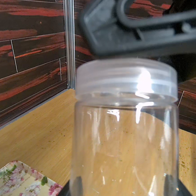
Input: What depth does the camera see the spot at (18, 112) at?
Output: It's roughly 25.5 in from the lens.
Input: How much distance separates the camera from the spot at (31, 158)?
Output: 18.9 in from the camera.
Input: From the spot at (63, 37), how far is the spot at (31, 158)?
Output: It's about 20.0 in.
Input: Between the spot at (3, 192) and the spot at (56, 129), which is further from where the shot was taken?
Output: The spot at (56, 129) sits farther back.
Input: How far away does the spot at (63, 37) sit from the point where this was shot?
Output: I'd say 29.2 in.
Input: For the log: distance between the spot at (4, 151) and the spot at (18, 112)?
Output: Around 7.1 in.
